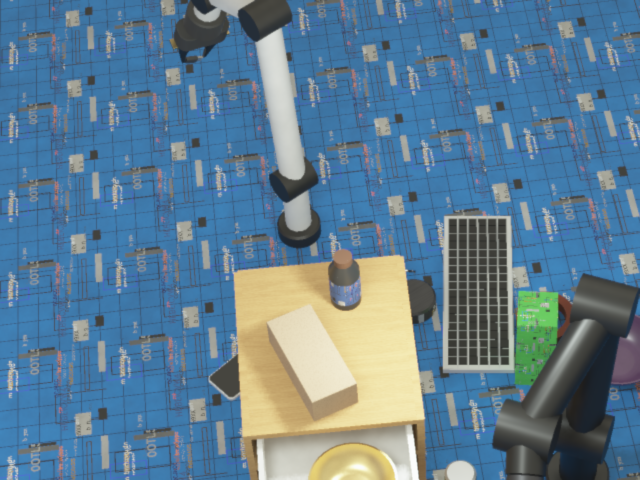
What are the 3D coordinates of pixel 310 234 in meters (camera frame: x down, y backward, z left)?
(-0.011, -3.425, 0.018)

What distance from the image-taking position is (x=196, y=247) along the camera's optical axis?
3465mm

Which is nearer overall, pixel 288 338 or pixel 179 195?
pixel 288 338

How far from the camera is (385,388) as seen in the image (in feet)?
9.154

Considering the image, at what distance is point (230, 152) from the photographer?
361.0 centimetres

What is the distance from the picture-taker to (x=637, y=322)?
324.9 cm

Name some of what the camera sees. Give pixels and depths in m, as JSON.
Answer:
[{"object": "bottle", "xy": [344, 281], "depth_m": 2.824}, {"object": "box", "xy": [535, 333], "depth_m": 3.092}]

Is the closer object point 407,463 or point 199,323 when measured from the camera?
point 407,463

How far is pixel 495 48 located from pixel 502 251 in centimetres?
55.1

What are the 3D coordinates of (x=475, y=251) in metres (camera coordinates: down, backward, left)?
(0.022, -3.396, -0.297)

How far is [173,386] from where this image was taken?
326.9cm

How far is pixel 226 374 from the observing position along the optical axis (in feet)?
10.722

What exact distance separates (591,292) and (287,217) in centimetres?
80.9

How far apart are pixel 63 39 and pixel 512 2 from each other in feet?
3.186

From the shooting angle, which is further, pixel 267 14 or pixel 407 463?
pixel 267 14

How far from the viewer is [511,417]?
2801mm

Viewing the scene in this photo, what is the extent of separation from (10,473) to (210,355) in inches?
16.70

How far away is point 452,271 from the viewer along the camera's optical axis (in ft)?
11.056
